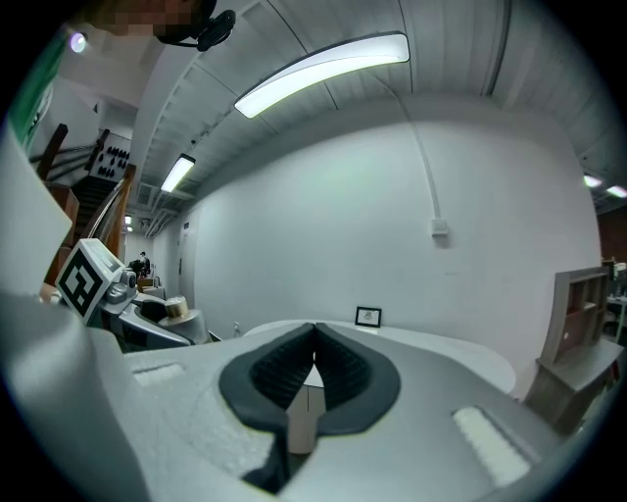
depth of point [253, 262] ~134.0 centimeters
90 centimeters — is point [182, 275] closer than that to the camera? no
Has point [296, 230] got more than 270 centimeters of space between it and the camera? no
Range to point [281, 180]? ~128.2 centimeters
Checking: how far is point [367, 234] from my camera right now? ~90.2 centimeters
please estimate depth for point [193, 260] ~204.7 centimeters
